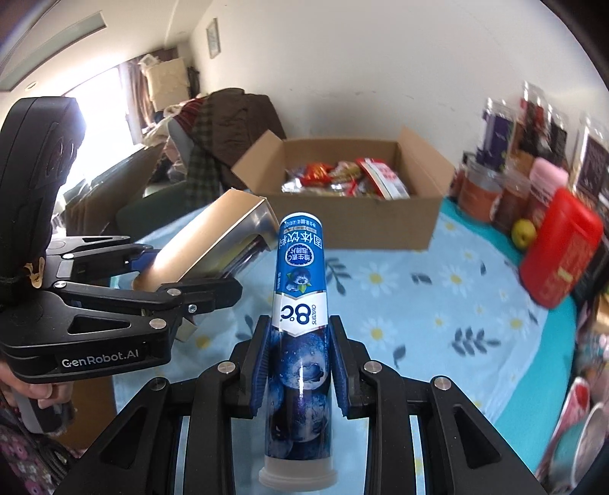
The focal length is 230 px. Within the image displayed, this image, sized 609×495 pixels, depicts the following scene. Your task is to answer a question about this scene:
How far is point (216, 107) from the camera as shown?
713 millimetres

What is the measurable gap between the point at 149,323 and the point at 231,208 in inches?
3.68

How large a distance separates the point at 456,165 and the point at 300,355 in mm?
632

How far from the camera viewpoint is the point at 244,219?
5.33 inches

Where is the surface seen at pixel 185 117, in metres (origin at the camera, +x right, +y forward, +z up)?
(-0.438, 0.693, 0.542)

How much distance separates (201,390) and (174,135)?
90.8cm

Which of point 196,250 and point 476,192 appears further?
point 476,192

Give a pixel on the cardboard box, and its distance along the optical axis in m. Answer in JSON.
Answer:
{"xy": [342, 213], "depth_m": 0.261}

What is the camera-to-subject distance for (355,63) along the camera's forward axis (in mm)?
561

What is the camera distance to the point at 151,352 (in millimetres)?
71

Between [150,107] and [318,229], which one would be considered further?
[150,107]

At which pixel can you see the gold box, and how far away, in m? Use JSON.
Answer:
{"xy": [213, 236], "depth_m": 0.135}

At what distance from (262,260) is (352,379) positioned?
23.6cm

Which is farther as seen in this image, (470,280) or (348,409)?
(470,280)

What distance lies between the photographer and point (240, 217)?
13.6cm

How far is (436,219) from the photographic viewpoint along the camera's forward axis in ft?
0.840

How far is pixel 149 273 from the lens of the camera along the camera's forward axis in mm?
136

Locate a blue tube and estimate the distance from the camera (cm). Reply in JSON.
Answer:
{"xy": [300, 297], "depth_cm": 10.7}

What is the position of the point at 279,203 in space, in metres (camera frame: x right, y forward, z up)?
(-0.024, 0.264, 0.065)

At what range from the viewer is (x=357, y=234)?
0.283 meters
